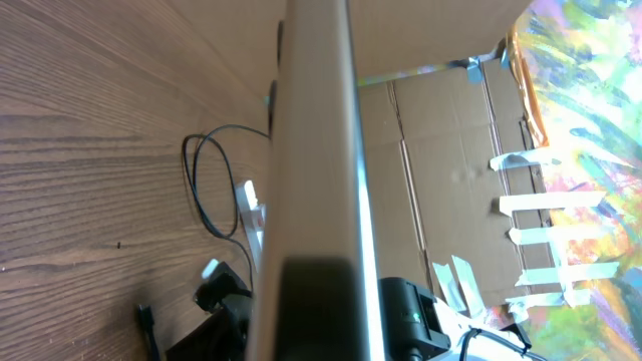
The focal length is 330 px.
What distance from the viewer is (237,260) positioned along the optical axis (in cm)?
62.1

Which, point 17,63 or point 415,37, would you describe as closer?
point 17,63

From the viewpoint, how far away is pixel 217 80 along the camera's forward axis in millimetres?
690

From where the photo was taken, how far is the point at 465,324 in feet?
1.259

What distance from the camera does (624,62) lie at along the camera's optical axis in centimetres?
106.9

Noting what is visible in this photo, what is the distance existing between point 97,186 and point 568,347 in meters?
1.400

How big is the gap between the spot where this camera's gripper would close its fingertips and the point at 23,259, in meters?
0.254

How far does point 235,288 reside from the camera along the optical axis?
0.334 m

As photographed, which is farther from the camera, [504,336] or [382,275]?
[382,275]

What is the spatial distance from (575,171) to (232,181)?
3.635 ft

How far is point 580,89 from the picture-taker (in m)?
1.078

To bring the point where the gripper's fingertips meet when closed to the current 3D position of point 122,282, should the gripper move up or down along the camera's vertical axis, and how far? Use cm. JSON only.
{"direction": "down", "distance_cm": 6.7}

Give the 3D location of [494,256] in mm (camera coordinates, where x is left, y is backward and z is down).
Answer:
(-581, -1094, 253)

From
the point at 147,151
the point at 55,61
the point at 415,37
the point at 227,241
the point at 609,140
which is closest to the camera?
the point at 55,61

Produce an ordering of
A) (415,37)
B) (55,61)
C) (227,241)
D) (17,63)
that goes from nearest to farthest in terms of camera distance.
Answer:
1. (17,63)
2. (55,61)
3. (227,241)
4. (415,37)

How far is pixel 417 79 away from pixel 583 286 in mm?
885

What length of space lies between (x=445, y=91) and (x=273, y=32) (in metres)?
0.659

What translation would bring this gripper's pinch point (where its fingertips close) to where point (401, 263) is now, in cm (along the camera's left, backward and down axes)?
(-27.3, -101.9, 24.7)

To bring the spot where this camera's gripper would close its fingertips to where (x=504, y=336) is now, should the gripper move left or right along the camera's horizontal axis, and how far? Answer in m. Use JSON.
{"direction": "right", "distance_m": 0.241}

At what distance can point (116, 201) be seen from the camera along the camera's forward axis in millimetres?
334

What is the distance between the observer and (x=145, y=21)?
45.4 centimetres

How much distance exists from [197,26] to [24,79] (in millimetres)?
434

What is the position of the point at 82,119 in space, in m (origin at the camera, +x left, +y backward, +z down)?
(0.229, -0.309, -0.059)

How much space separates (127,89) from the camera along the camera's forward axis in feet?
1.264

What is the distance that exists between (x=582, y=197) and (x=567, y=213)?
0.072 metres

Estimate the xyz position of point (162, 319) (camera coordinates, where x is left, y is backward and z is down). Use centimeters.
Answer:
(18.3, -37.0, 15.8)

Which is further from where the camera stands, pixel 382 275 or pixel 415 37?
pixel 382 275
